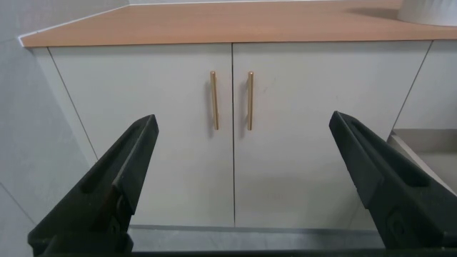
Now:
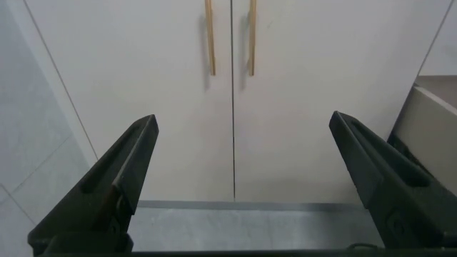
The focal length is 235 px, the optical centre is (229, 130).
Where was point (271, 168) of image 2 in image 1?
[268, 199]
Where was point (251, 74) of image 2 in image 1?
[249, 129]
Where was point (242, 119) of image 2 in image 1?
[242, 160]
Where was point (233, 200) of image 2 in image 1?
[234, 225]
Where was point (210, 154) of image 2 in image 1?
[213, 187]
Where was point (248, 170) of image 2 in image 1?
[247, 201]
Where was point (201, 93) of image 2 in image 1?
[206, 140]
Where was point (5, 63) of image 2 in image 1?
[38, 122]
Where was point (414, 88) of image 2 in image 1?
[391, 136]
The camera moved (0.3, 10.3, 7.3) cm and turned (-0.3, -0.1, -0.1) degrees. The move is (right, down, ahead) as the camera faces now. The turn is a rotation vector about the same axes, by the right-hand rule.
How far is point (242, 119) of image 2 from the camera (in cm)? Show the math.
Same point in image 1: (242, 160)
Lens distortion: small
Without the rotation = (242, 160) rotated by (0.3, 0.1, 0.1) degrees = (242, 159)
Parallax in y = 159 - 119 = 40 px
Pixels from centre = 159 - 130 = 29 px
Depth = (focal length * move down - pixels from centre * move ahead) / parallax = (235 * 10.3 - 29 * 7.3) / 40 = (2420.5 - 211.7) / 40 = 2208.8 / 40 = 55.2 cm
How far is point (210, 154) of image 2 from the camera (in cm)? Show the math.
Same point in image 1: (213, 187)
Lens distortion: small
Without the rotation = (213, 187) rotated by (0.3, 0.1, 0.1) degrees = (213, 186)
Parallax in y = 186 - 154 = 32 px
Pixels from centre = 186 - 130 = 56 px
Depth = (focal length * move down - pixels from centre * move ahead) / parallax = (235 * 10.3 - 56 * 7.3) / 32 = (2420.5 - 408.8) / 32 = 2011.7 / 32 = 62.9 cm
